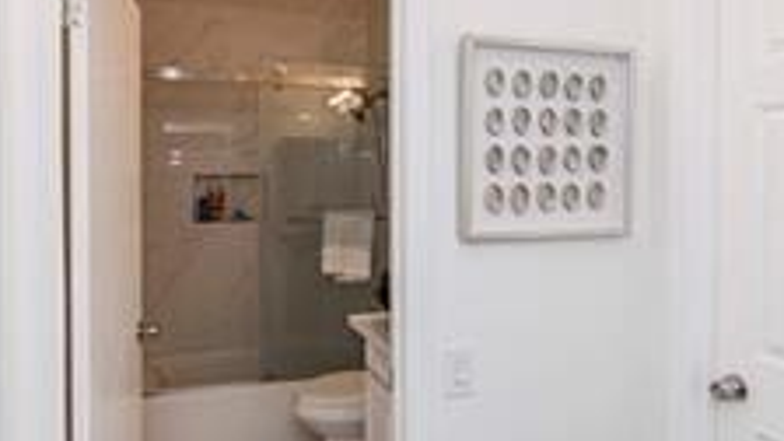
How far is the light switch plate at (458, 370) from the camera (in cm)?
163.5
